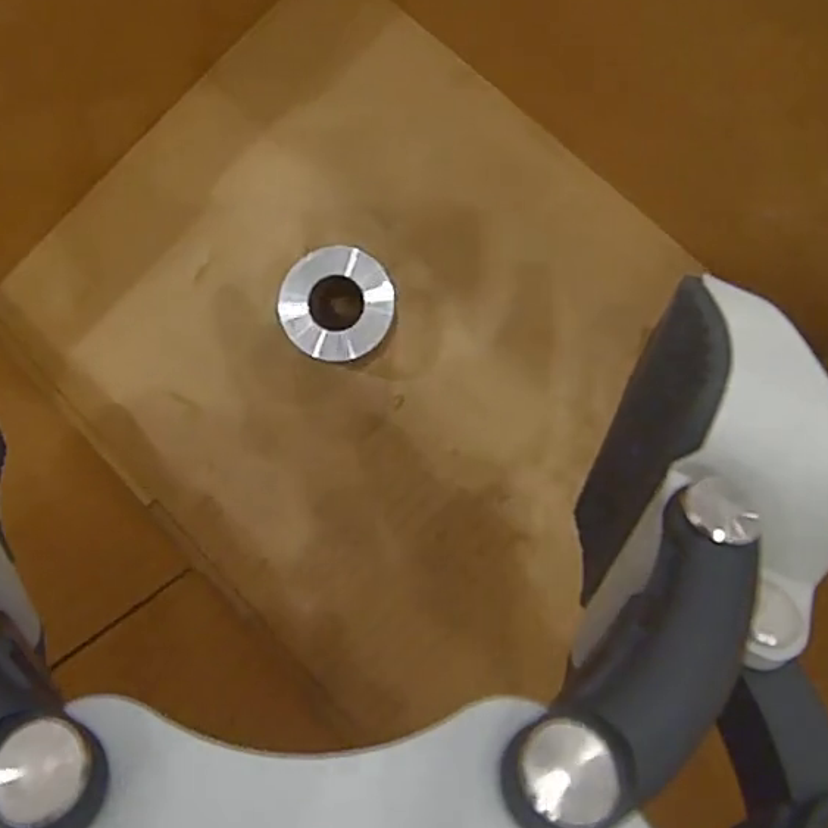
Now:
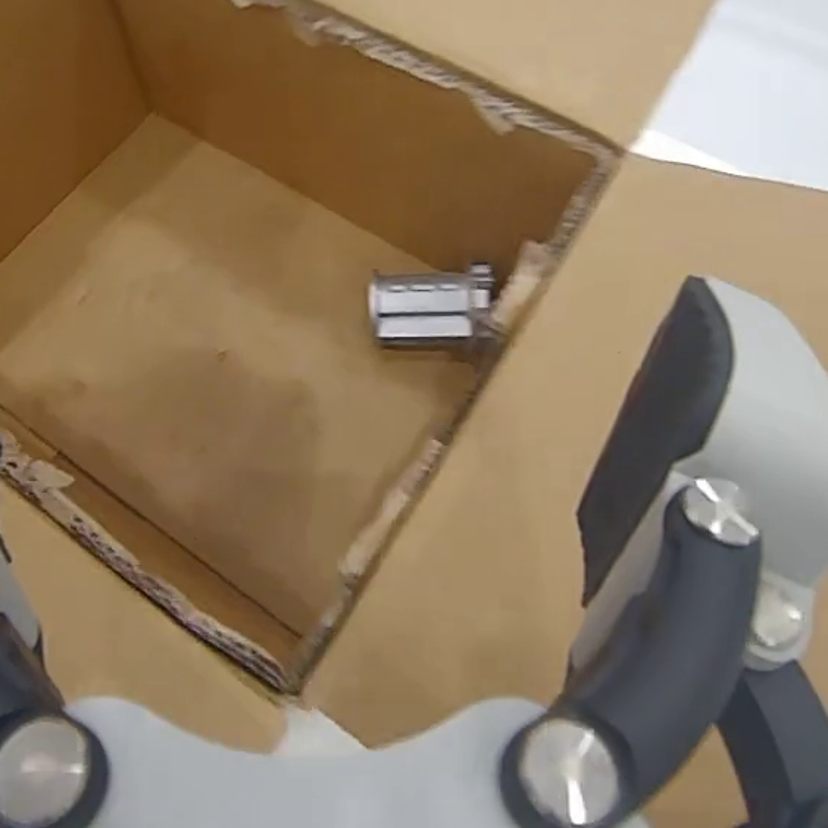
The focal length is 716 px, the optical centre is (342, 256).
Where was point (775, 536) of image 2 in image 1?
on the gripper
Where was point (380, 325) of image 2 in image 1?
hidden
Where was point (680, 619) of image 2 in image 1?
on the gripper
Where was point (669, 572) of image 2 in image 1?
on the gripper
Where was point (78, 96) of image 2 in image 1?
out of view
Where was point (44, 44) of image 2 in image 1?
out of view
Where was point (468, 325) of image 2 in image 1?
out of view
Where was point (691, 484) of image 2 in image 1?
on the gripper
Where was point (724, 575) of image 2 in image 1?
on the gripper
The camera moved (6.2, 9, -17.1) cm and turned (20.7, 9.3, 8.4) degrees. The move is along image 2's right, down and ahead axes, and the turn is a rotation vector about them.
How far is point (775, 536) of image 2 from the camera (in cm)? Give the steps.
Same point in image 1: it moves with the camera, so can't triangulate
Estimated depth ≈ 7.7 cm
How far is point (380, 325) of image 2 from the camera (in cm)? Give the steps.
Same point in image 1: hidden, so can't triangulate
Estimated depth ≈ 37.5 cm
